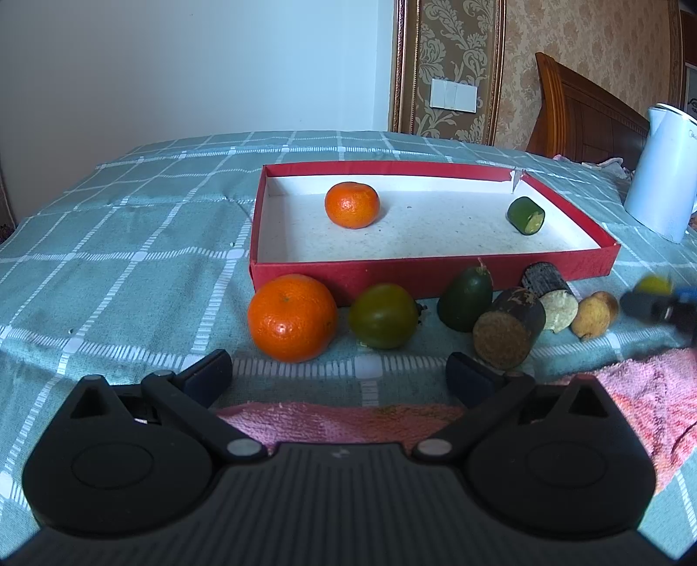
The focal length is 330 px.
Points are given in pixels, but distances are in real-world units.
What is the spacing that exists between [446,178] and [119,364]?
1.184 ft

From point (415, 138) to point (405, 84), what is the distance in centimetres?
29.1

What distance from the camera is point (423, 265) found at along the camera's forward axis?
0.589 ft

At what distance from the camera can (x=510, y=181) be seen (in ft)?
1.202

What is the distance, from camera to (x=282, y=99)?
794 millimetres

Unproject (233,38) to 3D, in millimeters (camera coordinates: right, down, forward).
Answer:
(-278, -625, 656)

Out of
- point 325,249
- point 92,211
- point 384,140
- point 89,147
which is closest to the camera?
point 325,249

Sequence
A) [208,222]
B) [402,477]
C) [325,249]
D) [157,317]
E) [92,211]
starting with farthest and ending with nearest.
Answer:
[92,211], [208,222], [325,249], [157,317], [402,477]

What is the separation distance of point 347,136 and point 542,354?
54.6 cm

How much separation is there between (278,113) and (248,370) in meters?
0.837

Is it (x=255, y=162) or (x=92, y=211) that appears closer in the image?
(x=92, y=211)

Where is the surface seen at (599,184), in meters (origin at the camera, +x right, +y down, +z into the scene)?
(0.587, -0.204, 0.536)

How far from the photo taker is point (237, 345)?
0.166 m

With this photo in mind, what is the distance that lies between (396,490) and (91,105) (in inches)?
40.74

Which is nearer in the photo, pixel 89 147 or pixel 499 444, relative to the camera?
pixel 499 444

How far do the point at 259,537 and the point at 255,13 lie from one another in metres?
0.964

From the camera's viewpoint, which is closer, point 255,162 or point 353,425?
point 353,425

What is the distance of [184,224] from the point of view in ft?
0.915

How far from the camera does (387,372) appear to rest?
0.504 ft

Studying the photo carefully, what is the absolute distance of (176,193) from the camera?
0.341 metres

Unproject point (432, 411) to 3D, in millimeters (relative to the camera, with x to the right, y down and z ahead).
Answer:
(39, 56, 122)

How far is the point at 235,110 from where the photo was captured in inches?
30.62

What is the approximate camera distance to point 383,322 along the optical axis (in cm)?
15.4
